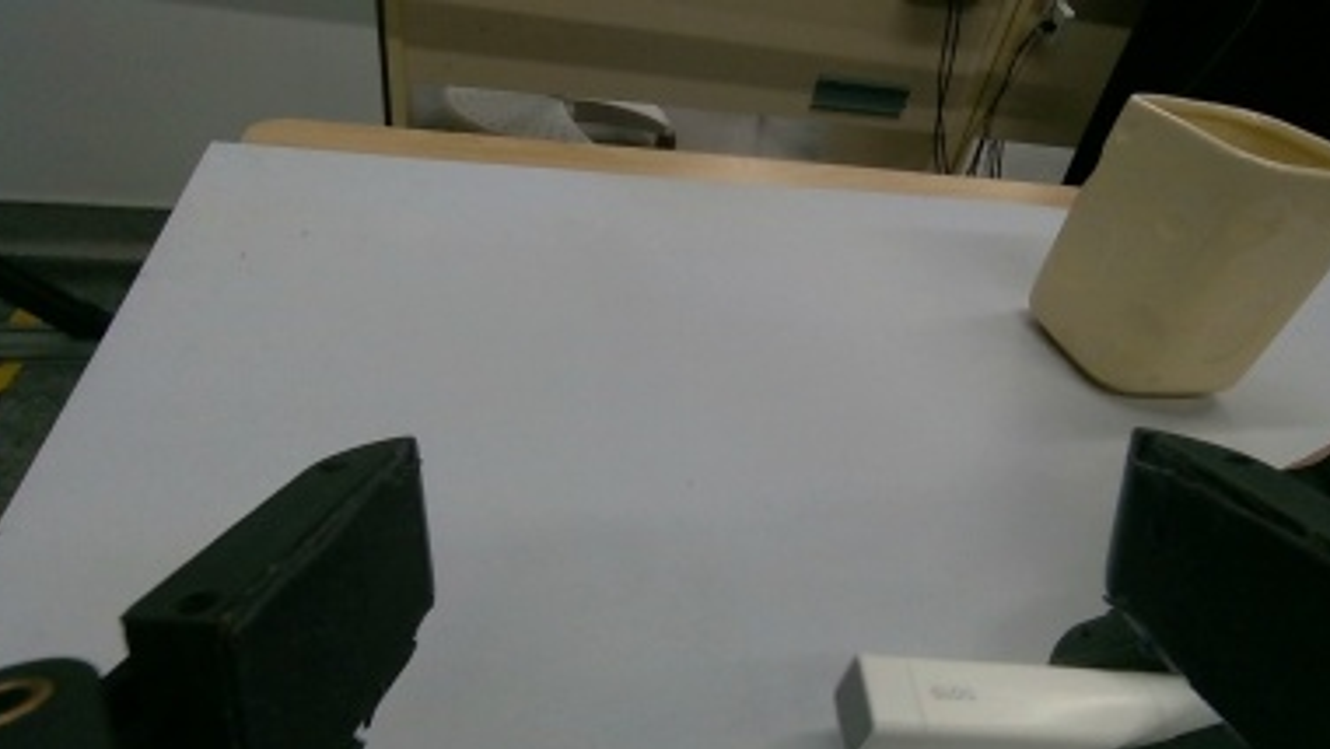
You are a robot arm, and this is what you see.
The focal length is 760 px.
[request] Using top-left origin pixel coordinates, which of the cup or the tube has the minimum vertical coordinate?
[reply] the cup
[request] To make 'the cup is ___ the camera than the tube' false, which would you put in the blank, closer to or farther from?
[reply] closer to
[request] If the photo were flipped upside down, which of the tube or the cup would end up nearer the top edge?
[reply] the tube
[request] Under the convention that brightness falls off with distance from the lens in a depth image, which object shows up more dimly, the tube or the cup?
[reply] the cup
